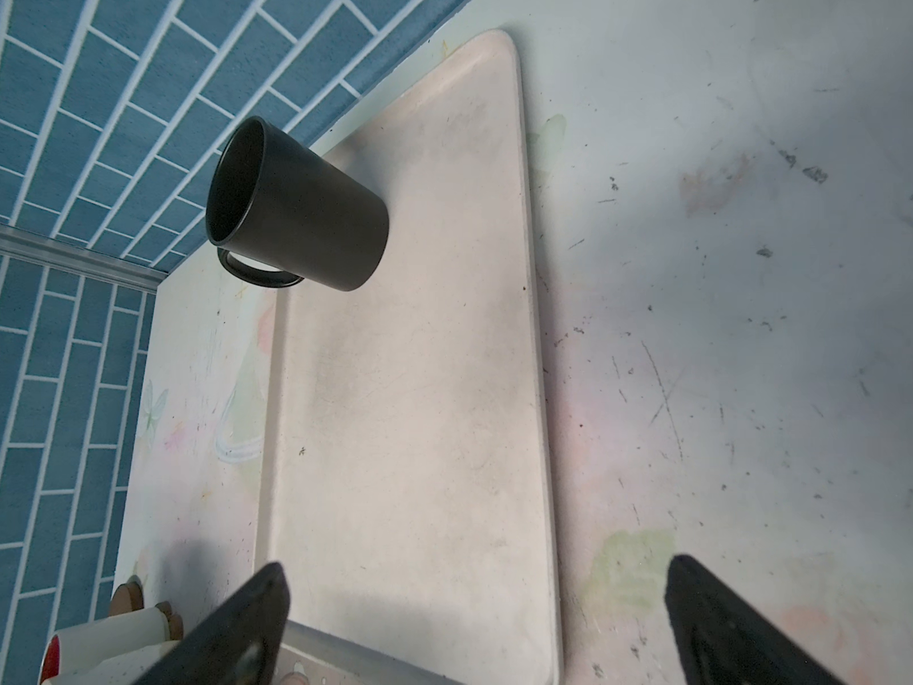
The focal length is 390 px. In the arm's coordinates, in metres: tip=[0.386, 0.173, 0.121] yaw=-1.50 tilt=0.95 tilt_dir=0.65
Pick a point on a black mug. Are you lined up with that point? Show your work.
Black mug: at (290, 212)
Spot straight below the gripper: (609, 531)
Offset right in the image ~ -0.152 m
Offset up in the image ~ 0.172 m
Image right, in the arm's axes = (cos(yaw), sin(yaw)) = (cos(-1.50), sin(-1.50)) = (0.071, -0.997)
Image up, in the arm's axes = (-sin(yaw), cos(yaw)) = (0.997, 0.071)
Move = offset right * image right + offset up * image up = -0.152 * (0.071, -0.997) + 0.172 * (0.997, 0.071) = (0.161, 0.164) m
Goal = tip + move = (0.386, 0.173) + (0.161, 0.164) = (0.547, 0.337) m
Length of the move = sqrt(0.161**2 + 0.164**2) = 0.230 m
Lined up (within 0.02 m)? 0.230 >= 0.02, so no
